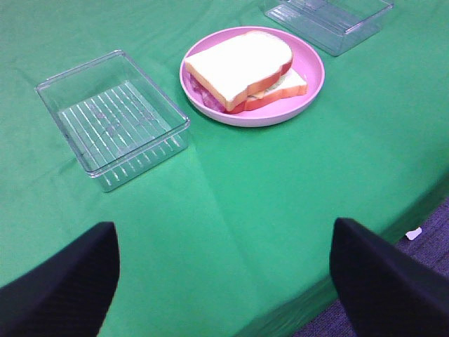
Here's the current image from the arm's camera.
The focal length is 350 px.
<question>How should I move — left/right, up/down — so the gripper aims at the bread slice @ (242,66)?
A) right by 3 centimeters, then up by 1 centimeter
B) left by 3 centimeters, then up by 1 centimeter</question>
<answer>A</answer>
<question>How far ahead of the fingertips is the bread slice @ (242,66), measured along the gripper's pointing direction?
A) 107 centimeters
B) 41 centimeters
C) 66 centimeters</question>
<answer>B</answer>
